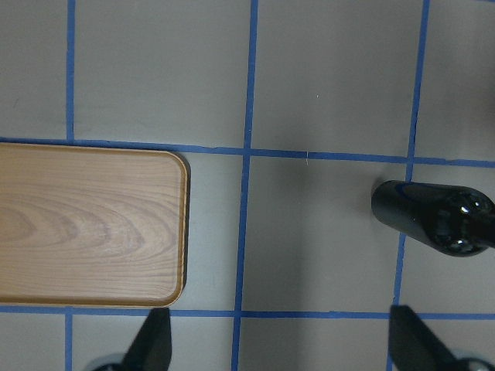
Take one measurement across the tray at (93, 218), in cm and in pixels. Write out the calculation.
True span ≈ 22.5 cm
Opposite edges: (88, 304), (94, 148)
Span in the image = √((94 - 88)² + (304 - 148)²) = 156 px
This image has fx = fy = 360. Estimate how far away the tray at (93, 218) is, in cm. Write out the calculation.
Depth = focal length × true span / span in the image = 360 × 22.5 / 156 = 51.9 cm
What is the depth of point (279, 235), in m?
0.53
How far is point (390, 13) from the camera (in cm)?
50.5
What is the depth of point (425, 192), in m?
0.40
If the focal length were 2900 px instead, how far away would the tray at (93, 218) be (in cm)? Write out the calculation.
Depth = focal length × true span / span in the image = 2900 × 22.5 / 156 = 418.3 cm
